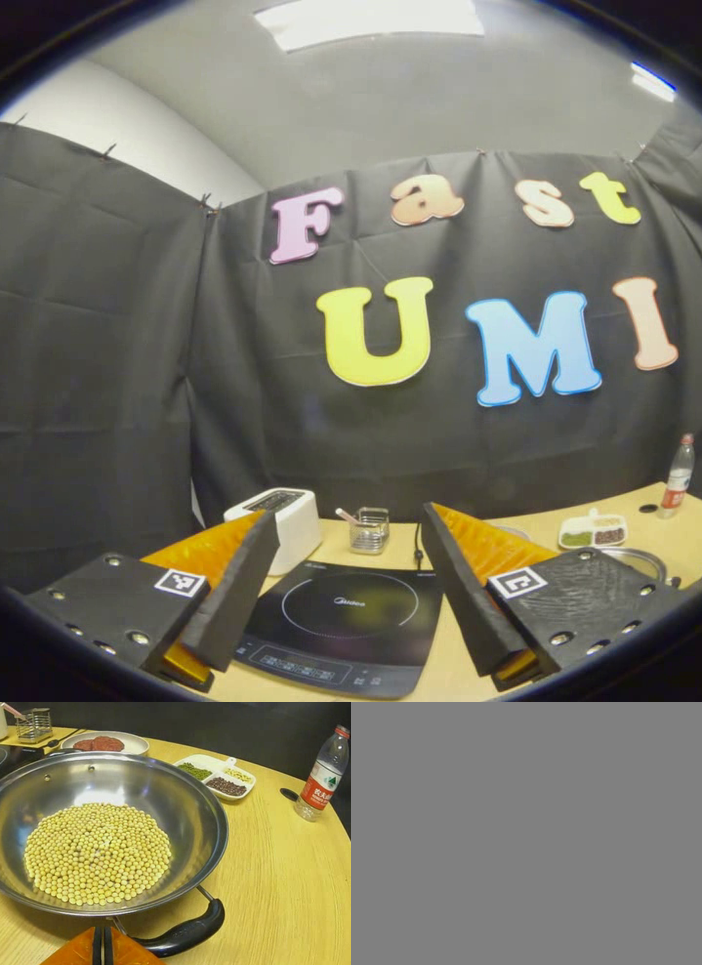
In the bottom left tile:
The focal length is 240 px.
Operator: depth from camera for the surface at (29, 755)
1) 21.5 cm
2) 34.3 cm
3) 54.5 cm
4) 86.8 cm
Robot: 2) 34.3 cm
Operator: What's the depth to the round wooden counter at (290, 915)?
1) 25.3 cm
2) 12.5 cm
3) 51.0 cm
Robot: 1) 25.3 cm
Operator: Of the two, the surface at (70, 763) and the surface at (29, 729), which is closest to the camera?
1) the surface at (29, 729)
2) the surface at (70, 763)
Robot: 2) the surface at (70, 763)
